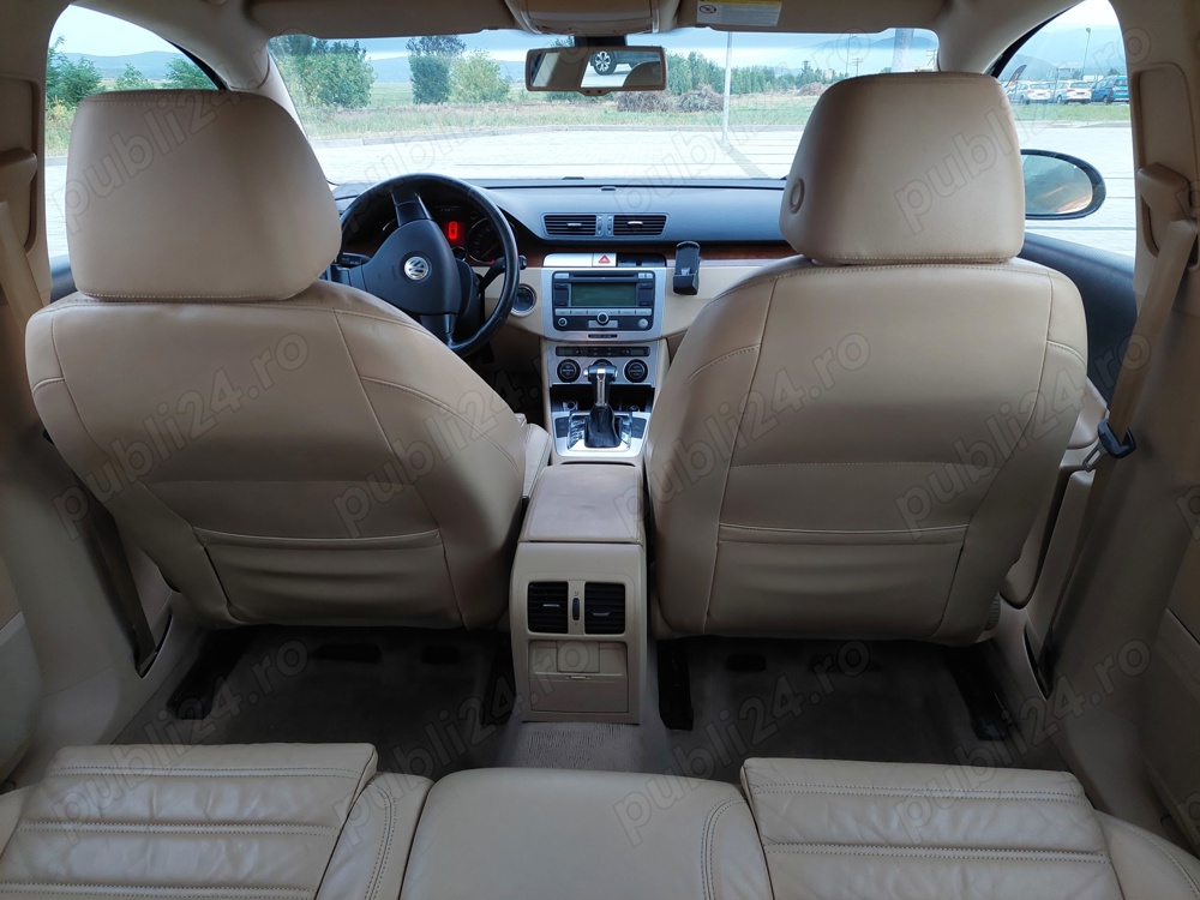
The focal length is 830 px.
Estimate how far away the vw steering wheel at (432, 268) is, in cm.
173.5
